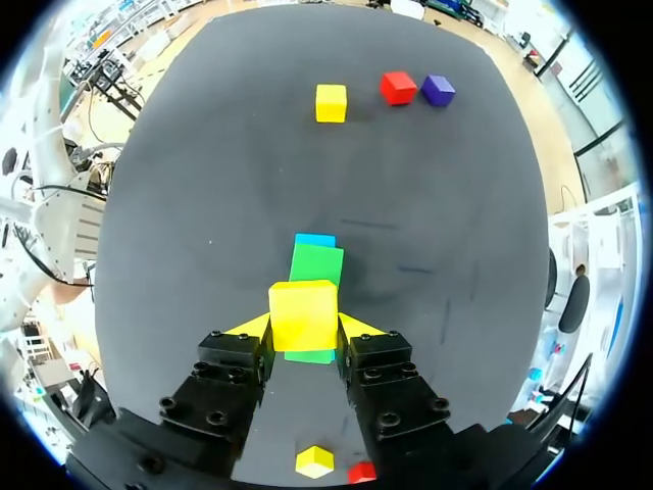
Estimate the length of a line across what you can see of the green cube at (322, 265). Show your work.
True span ≈ 2.9 cm
Edges: (292, 261), (341, 268)
Span in pixels = sqrt((341 - 292)^2 + (268 - 261)^2) = 49 px
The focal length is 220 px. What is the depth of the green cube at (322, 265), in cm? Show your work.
Distance from the camera = focal length * true span / span in pixels = 220 * 2.9 / 49 = 13.0 cm
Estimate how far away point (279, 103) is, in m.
0.21
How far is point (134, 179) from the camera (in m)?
0.21
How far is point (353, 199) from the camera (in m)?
0.19
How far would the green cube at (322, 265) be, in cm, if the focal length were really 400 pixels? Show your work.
Distance from the camera = focal length * true span / span in pixels = 400 * 2.9 / 49 = 23.7 cm
